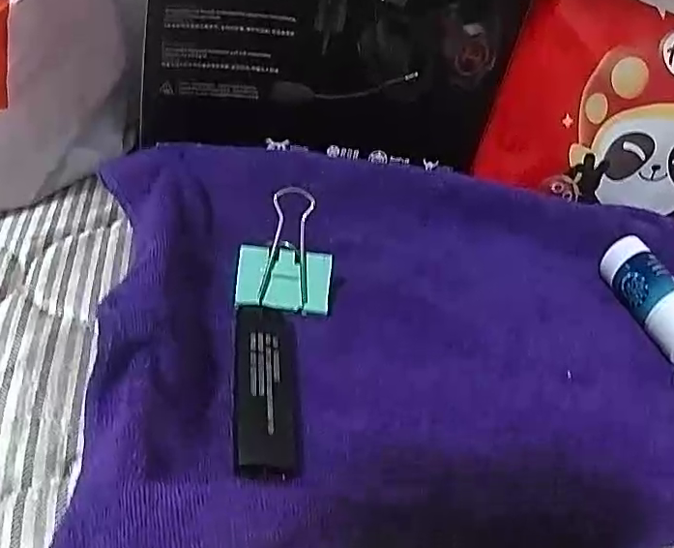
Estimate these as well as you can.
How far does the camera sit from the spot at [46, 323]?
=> 240mm
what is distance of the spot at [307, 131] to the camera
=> 352mm
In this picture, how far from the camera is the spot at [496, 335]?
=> 285mm
